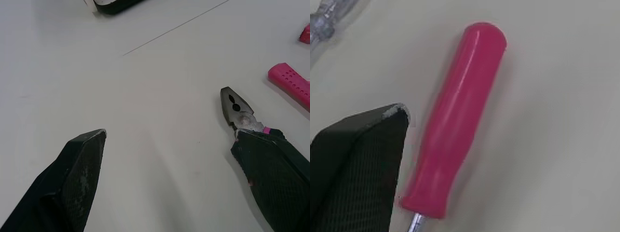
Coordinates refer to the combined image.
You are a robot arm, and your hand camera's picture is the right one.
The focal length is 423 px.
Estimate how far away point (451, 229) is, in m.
0.18
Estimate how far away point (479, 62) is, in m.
0.19
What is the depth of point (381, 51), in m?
0.19
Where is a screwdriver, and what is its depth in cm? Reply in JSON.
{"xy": [452, 119], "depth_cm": 17.7}
